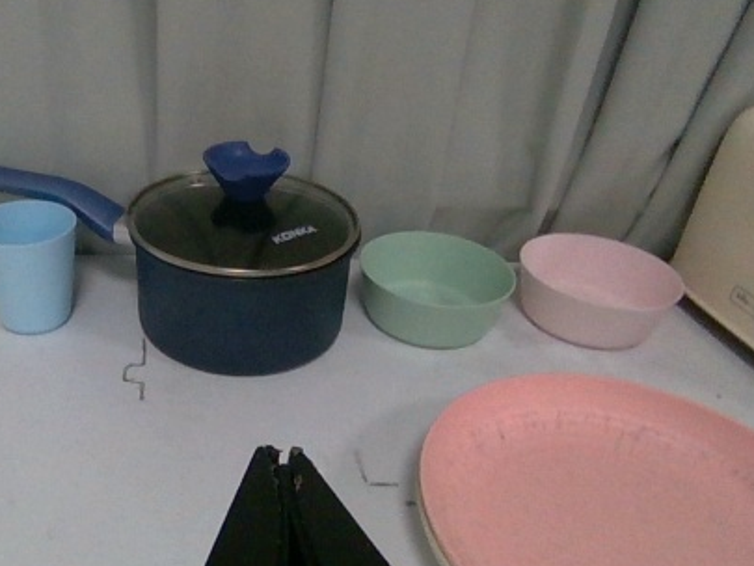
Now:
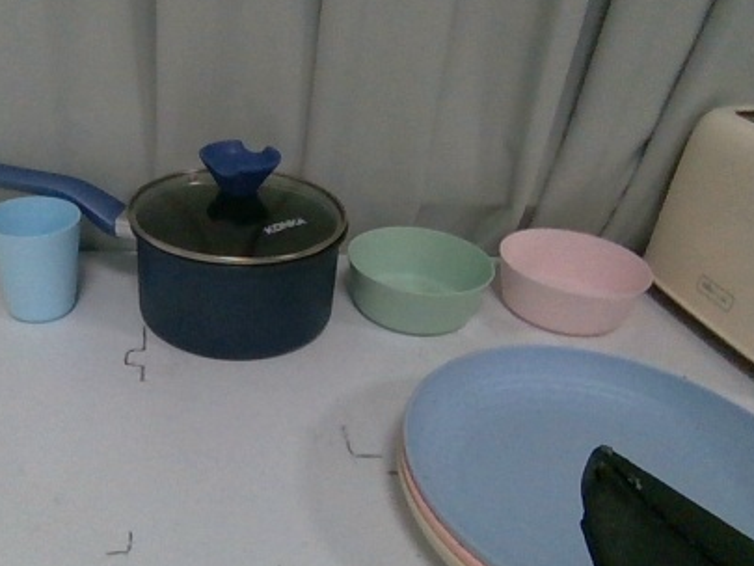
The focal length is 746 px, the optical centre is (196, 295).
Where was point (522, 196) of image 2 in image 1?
[543, 199]
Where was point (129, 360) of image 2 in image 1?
[127, 376]
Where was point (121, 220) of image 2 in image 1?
[120, 226]
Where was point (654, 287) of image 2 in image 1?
[685, 299]
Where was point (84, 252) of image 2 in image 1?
[81, 257]
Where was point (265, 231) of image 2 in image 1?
[273, 240]
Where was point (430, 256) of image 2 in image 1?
[446, 262]
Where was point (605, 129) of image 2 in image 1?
[633, 129]
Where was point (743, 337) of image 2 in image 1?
out of view
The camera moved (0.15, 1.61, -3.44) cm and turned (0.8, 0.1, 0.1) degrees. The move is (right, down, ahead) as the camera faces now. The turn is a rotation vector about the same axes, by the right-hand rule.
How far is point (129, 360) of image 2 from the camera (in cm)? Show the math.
Same point in image 1: (127, 376)
Lens distortion: small
Corrected for the turn = (127, 376) rotated by (-0.8, -0.1, -0.1) degrees = (126, 387)
Parallax in y = 387 - 360 = 27 px
Pixels from centre = 387 - 295 = 92 px
Depth = (focal length * move down - pixels from centre * move ahead) / parallax = (746 * 1.61 - 92 * (-3.44)) / 27 = (1201.06 - (-316.48)) / 27 = 1517.54 / 27 = 56.2 cm
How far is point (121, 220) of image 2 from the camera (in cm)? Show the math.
Same point in image 1: (120, 226)
Lens distortion: small
Corrected for the turn = (120, 226) rotated by (-0.8, -0.1, -0.1) degrees = (119, 237)
Parallax in y = 237 - 220 = 17 px
Pixels from centre = 237 - 295 = -58 px
Depth = (focal length * move down - pixels from centre * move ahead) / parallax = (746 * 1.61 - (-58) * (-3.44)) / 17 = (1201.06 - 199.52) / 17 = 1001.54 / 17 = 58.9 cm
